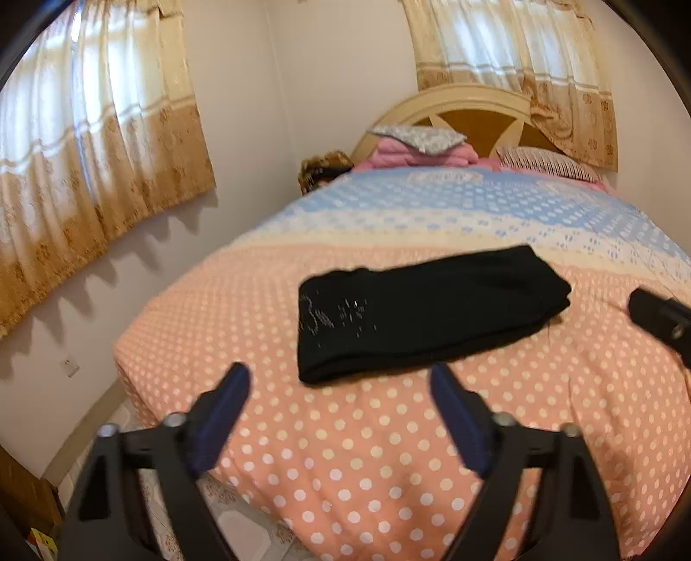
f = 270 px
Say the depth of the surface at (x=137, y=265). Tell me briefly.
About 967 mm from the camera.
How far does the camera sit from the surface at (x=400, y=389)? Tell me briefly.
Approximately 216 mm.
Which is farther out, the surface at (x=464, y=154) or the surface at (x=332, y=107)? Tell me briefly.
Looks like the surface at (x=332, y=107).
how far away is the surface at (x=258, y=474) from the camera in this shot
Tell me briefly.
Estimated at 168 mm.
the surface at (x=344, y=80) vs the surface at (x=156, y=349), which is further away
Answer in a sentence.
It would be the surface at (x=344, y=80).
